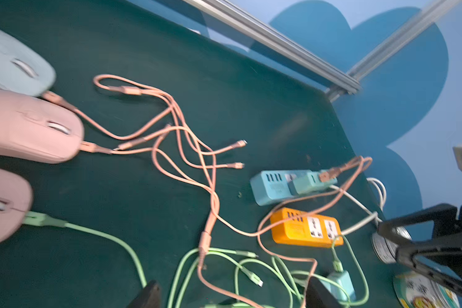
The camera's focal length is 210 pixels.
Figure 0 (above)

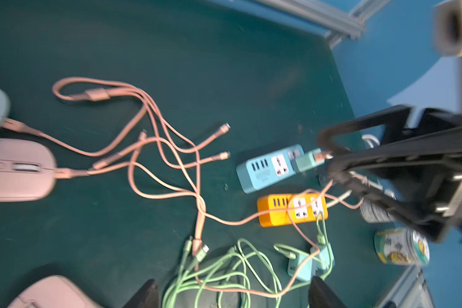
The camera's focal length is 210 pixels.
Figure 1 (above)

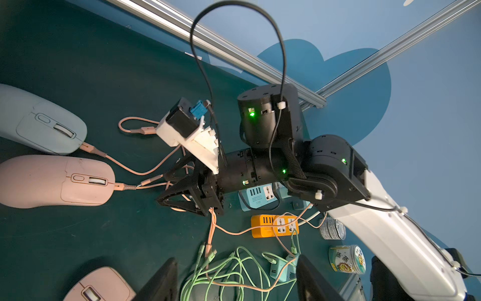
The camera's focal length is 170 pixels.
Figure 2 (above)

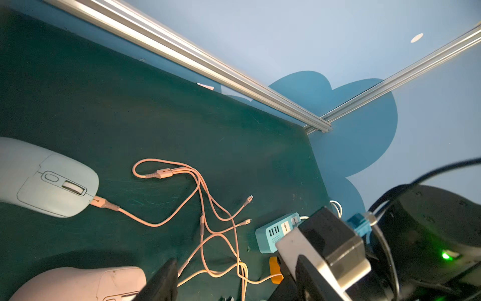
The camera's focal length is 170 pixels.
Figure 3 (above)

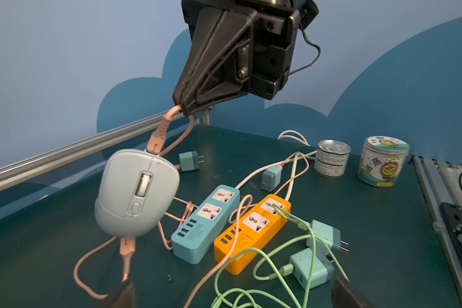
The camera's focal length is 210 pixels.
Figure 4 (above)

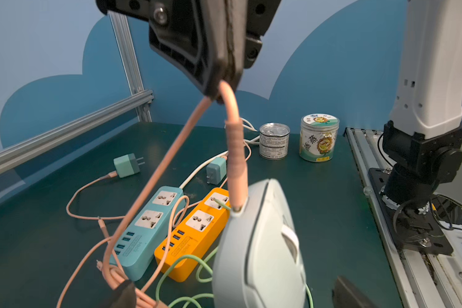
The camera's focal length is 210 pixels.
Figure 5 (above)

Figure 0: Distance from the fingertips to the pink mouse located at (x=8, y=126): 9.2 inches.
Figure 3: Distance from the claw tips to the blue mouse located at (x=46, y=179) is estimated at 8.2 inches.
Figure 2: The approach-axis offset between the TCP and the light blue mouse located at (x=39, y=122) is 5.5 inches.
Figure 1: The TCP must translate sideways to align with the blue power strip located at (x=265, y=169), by 2.2 inches to the right.
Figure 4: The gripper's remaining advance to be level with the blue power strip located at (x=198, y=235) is 6.5 inches.
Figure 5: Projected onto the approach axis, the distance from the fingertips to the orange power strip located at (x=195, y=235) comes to 6.1 inches.
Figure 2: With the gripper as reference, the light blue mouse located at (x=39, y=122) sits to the left.
